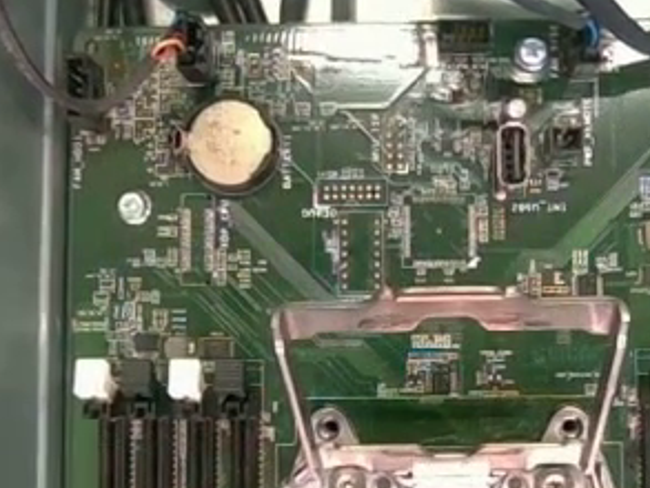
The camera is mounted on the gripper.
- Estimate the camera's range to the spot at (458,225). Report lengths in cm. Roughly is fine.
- About 21 cm from the camera.
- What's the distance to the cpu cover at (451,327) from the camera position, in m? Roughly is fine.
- It's about 0.20 m away.
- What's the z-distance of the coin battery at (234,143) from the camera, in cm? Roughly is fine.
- I'd say 21 cm.
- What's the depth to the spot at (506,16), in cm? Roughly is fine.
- Estimated at 22 cm.
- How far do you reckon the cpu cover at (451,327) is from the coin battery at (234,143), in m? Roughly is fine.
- Around 0.07 m.
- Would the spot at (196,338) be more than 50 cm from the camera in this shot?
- no
